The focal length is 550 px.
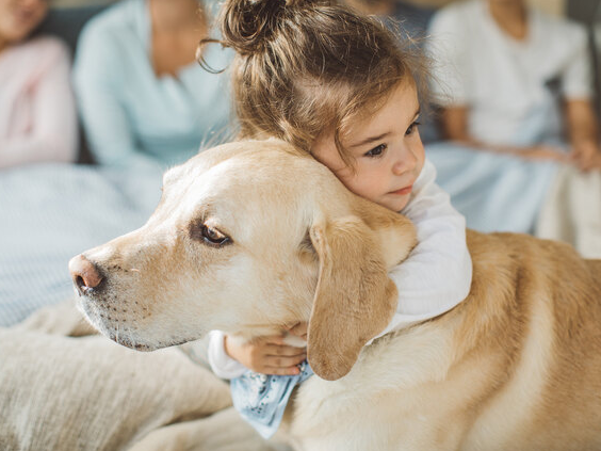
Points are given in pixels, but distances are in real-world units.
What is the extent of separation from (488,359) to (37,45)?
10.5 feet

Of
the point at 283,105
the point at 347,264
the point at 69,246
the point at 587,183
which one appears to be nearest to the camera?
the point at 347,264

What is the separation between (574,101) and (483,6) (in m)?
0.91

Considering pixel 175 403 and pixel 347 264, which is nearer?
pixel 347 264

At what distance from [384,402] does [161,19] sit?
2.95 meters

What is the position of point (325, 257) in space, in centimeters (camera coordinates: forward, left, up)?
(106, -5, -6)

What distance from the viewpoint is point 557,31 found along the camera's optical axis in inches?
149

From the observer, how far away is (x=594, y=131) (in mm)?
3517

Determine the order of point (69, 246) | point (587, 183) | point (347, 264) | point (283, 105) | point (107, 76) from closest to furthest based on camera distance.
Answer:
point (347, 264)
point (283, 105)
point (69, 246)
point (587, 183)
point (107, 76)

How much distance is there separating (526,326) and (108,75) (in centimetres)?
282

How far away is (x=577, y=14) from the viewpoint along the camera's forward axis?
4.52 metres

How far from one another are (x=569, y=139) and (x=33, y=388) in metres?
3.65

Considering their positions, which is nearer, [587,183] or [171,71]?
[587,183]

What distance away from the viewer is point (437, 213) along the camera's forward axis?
4.42ft

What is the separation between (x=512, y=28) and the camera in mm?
3849

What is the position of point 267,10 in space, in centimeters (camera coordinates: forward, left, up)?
(144, 8, 56)

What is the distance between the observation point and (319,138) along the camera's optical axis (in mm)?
1339

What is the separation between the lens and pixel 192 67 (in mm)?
3299

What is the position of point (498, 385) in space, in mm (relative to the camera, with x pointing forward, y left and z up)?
(1217, -436, -352)

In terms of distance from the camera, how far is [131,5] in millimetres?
3387

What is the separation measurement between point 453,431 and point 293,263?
504 mm

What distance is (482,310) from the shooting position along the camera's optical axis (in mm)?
1229

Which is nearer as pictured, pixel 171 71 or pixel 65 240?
pixel 65 240
